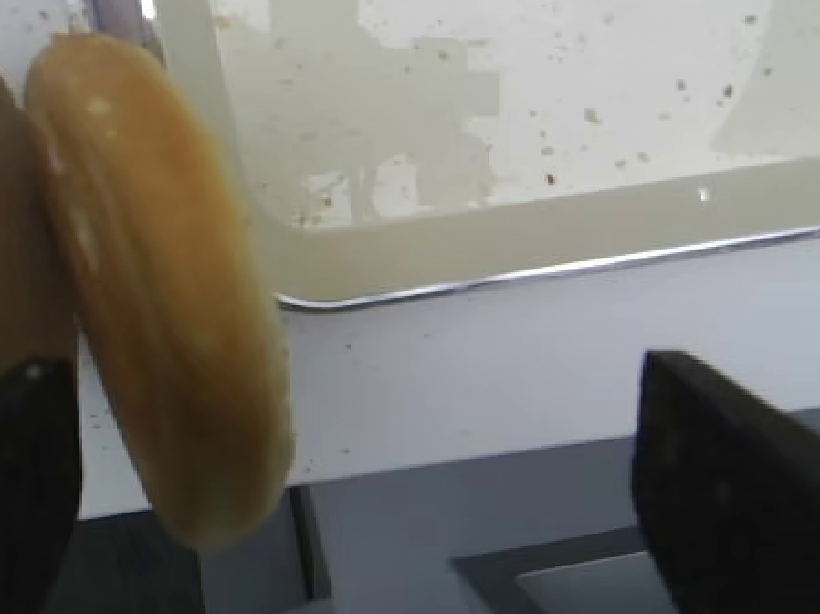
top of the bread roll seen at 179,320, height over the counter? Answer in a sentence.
It reaches 9.5 cm.

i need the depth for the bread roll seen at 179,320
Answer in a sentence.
It's roughly 12.7 cm from the lens.

